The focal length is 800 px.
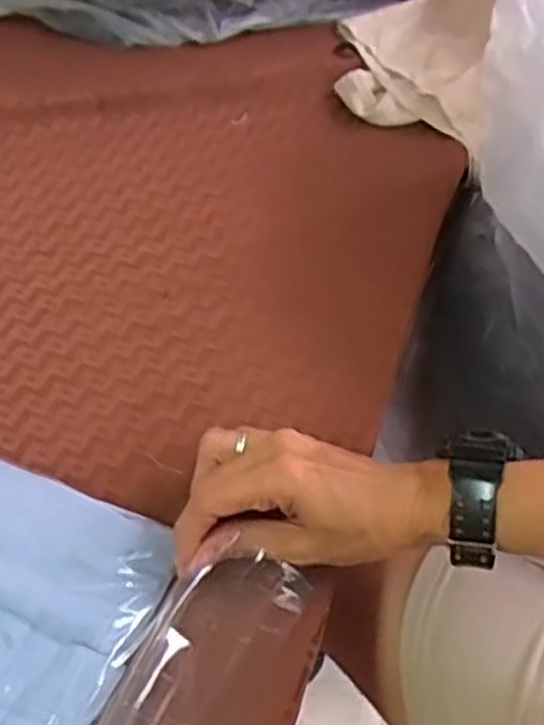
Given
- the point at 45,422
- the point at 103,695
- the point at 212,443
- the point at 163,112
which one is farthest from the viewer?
the point at 163,112

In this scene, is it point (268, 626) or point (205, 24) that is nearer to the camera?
point (268, 626)

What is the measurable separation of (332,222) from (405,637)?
1.005 feet

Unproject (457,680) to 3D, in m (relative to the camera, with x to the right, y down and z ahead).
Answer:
(0.122, 0.207, 0.522)

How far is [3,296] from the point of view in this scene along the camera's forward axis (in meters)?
0.576

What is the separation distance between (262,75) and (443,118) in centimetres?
16.4

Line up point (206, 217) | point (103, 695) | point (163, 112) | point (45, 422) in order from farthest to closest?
point (163, 112)
point (206, 217)
point (45, 422)
point (103, 695)

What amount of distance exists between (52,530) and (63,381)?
0.392ft

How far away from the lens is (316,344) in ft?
1.810

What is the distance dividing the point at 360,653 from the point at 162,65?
510 mm

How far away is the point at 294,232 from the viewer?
608 mm

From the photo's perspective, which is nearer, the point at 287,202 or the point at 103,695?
the point at 103,695

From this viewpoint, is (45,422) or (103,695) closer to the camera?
(103,695)

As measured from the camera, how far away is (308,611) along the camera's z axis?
1.442ft

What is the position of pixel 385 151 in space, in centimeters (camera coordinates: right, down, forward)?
(9.6, -17.9, 66.0)

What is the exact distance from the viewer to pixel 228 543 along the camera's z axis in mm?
428

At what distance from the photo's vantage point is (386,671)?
1.828ft

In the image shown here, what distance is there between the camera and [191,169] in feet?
2.146

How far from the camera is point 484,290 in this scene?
1.937 ft

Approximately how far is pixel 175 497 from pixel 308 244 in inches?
8.84

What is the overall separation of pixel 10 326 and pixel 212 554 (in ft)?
0.773

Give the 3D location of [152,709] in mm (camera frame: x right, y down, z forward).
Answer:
(-55, 162, 387)

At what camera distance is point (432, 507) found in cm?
41.2
